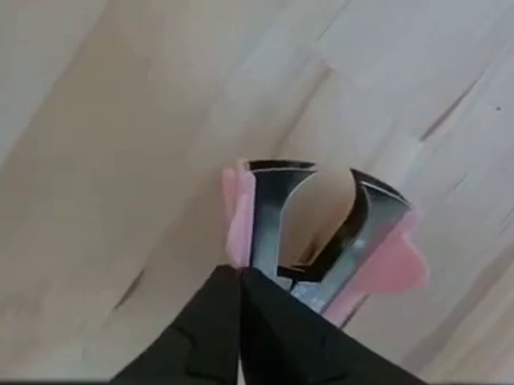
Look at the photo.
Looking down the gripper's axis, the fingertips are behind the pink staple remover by 9 mm.
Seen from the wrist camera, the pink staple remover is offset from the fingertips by 33 mm to the right.
